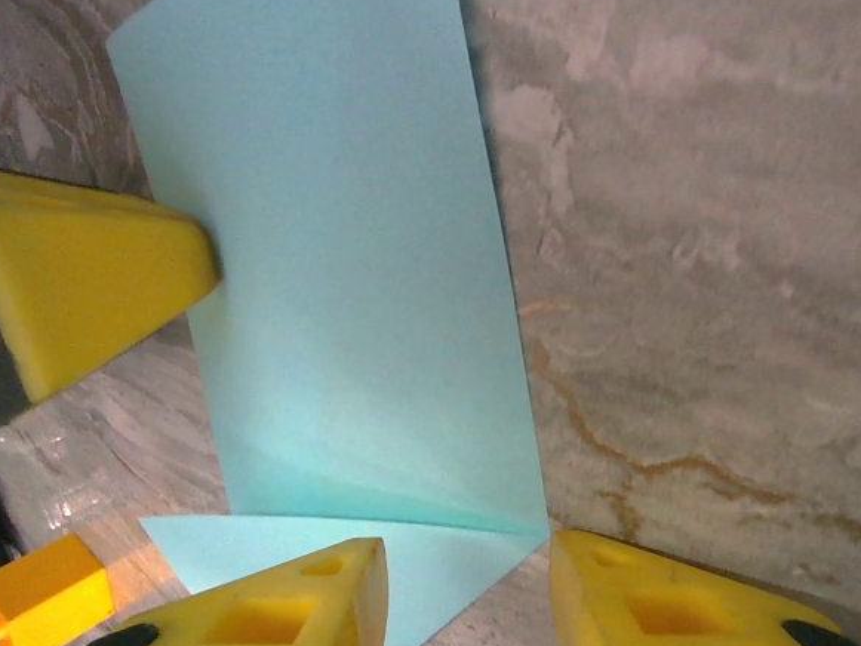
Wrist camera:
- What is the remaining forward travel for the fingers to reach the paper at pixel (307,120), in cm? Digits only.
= 3.7
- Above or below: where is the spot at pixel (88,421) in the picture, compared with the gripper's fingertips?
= above
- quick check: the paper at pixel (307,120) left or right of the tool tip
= left
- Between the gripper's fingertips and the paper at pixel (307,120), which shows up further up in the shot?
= the paper at pixel (307,120)
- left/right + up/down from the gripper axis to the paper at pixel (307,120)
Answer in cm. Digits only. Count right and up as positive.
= (-2.8, 6.4)
